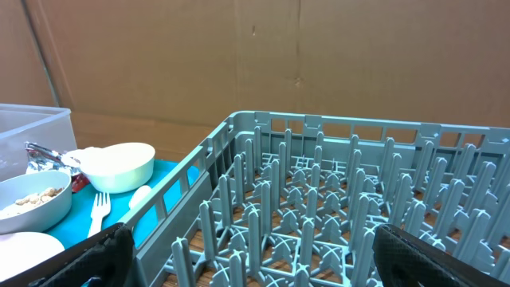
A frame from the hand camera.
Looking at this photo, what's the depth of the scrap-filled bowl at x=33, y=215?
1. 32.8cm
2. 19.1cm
1
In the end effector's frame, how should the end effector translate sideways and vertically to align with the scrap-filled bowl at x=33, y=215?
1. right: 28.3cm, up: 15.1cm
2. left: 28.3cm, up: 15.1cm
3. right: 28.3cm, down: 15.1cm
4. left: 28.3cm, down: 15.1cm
4
